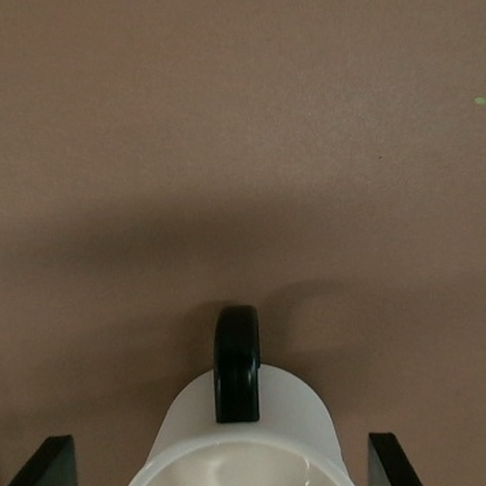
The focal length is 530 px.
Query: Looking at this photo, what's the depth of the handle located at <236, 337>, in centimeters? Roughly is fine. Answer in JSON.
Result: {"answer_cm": 20}
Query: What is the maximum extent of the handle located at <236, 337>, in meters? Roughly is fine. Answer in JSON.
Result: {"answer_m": 0.05}
